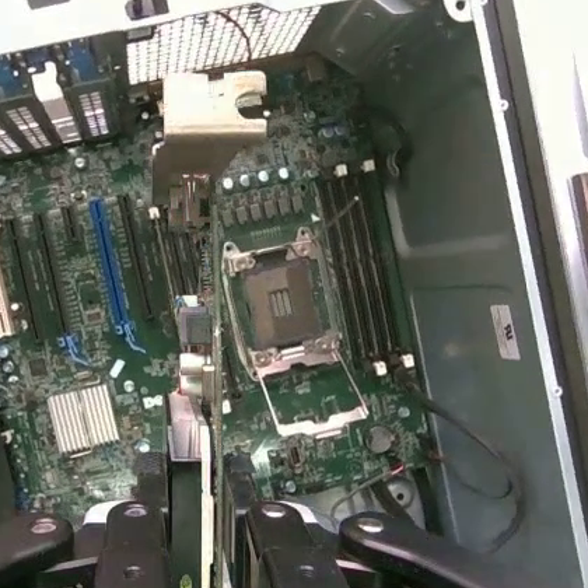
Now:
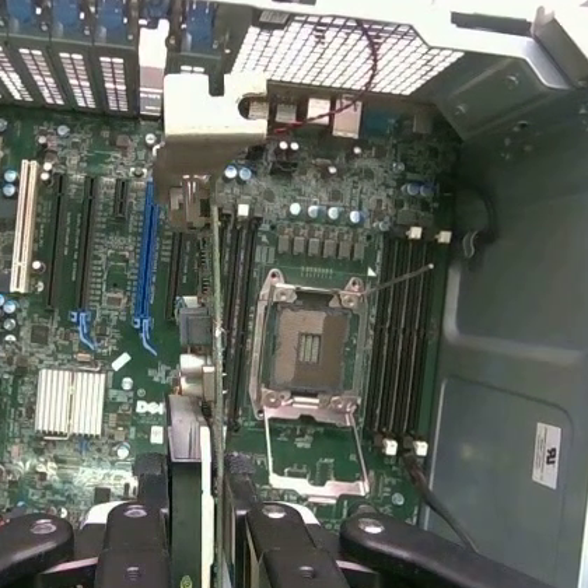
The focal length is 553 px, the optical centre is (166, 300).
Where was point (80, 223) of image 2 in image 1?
[42, 257]
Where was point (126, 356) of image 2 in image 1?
[120, 362]
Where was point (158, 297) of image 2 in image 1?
[132, 301]
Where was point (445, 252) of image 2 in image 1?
[376, 178]
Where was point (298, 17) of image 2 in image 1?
[161, 25]
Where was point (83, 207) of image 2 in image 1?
[40, 243]
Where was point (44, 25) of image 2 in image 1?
out of view
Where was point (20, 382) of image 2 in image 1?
[34, 415]
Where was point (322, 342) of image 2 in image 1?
[291, 294]
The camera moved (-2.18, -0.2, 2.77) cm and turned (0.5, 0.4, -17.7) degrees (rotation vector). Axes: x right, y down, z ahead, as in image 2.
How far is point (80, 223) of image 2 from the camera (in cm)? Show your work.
Match in image 1: (42, 257)
Lens distortion: small
Without the rotation = (42, 257) rotated by (-0.5, -0.4, 17.7) degrees = (56, 225)
Parallax in x = 56 - 80 = -24 px
Pixels from centre = 56 - 166 = -110 px
Depth = (focal length · move right - pixels from centre · move ahead) / parallax = (553 · (-2.18) - (-110) · 2.77) / (-24) = (-1205.54 - (-304.7)) / (-24) = -900.84 / (-24) = 37.5 cm
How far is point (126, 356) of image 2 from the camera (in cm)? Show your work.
Match in image 1: (120, 362)
Lens distortion: small
Without the rotation = (120, 362) rotated by (-0.5, -0.4, 17.7) degrees = (99, 349)
Parallax in x = 99 - 126 = -27 px
Pixels from centre = 99 - 166 = -67 px
Depth = (focal length · move right - pixels from centre · move ahead) / parallax = (553 · (-2.18) - (-67) · 2.77) / (-27) = (-1205.54 - (-185.59)) / (-27) = -1019.95 / (-27) = 37.8 cm
